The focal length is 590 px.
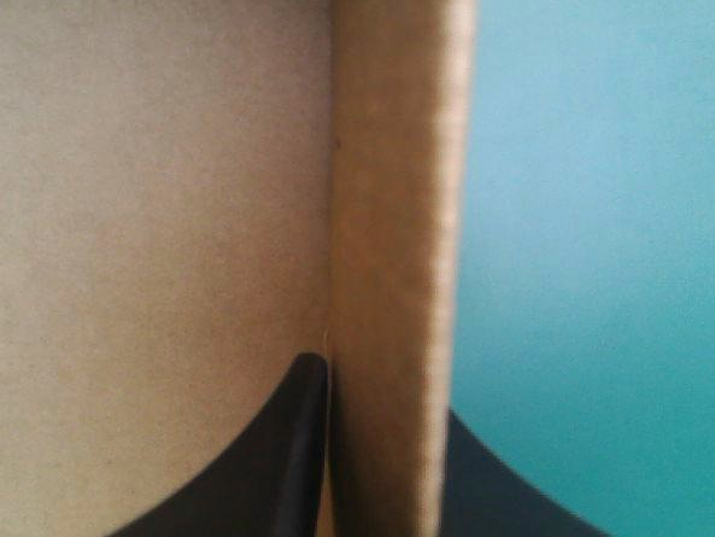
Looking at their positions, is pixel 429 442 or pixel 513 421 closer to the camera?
pixel 429 442

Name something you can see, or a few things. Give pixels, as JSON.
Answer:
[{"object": "brown wall", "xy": [392, 255]}]

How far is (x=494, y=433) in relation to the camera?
18.2cm

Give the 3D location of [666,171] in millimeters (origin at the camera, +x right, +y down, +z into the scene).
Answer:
(88, -28, 171)

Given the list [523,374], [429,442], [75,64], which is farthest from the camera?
[523,374]

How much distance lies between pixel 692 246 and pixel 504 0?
0.090 metres

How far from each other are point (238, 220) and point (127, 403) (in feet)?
0.193

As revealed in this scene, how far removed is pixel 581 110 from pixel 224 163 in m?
0.098

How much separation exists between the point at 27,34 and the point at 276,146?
0.211ft

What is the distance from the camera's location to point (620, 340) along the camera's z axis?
0.181m

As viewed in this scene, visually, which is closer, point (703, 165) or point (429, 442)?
point (429, 442)

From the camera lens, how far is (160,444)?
0.168 metres

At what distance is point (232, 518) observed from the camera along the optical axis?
0.222 feet

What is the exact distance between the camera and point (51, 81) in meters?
0.143

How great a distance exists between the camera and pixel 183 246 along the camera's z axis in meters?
0.156

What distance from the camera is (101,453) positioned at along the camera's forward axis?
16.6 cm

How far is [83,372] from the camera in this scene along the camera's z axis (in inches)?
6.31

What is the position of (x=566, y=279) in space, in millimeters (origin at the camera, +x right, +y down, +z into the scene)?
(60, 3, 174)
